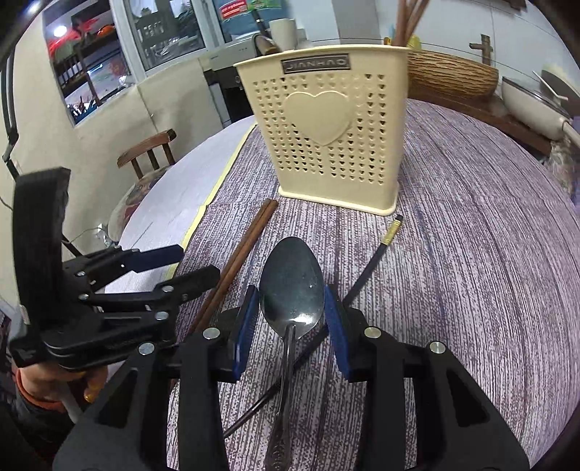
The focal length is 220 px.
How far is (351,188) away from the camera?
20.0 centimetres

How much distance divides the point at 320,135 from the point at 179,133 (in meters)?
0.878

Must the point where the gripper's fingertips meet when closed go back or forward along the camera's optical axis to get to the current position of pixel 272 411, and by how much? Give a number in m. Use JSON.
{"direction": "back", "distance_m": 0.019}

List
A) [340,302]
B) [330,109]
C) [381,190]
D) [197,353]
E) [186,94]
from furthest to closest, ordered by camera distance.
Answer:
[186,94] > [381,190] > [330,109] > [340,302] > [197,353]

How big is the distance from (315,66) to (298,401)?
224 mm

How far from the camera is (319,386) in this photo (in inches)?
4.64

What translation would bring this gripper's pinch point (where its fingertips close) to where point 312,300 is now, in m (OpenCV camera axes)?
(0.011, 0.000, -0.010)

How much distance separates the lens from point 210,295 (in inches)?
7.09

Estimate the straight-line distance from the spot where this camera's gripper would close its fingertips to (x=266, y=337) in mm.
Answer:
46

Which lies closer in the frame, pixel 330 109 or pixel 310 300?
pixel 310 300

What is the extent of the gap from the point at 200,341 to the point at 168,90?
98.6 cm

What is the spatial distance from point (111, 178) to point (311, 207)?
0.856 meters

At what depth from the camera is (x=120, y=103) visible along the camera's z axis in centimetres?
55.1

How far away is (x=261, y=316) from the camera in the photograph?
15.9 cm

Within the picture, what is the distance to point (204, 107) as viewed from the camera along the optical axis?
825 mm

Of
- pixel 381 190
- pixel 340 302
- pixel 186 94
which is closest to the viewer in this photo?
pixel 340 302

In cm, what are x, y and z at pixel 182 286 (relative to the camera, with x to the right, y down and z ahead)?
(-7.0, 3.4, 13.0)

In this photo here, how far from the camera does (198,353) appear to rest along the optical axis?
0.065 meters

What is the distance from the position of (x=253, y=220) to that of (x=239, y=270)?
0.058 meters

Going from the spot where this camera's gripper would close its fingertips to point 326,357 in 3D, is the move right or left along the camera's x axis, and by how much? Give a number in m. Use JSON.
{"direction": "right", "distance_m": 0.023}

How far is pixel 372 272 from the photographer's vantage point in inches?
6.52

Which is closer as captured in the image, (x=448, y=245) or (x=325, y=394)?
(x=325, y=394)

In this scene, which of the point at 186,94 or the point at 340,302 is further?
the point at 186,94

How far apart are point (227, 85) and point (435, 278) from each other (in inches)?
38.94

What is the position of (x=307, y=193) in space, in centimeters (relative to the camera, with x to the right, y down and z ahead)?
(1.8, -4.3, 23.3)

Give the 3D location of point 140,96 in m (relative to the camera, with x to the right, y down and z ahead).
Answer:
(-0.586, -0.540, 0.598)

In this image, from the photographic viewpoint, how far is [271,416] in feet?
0.352
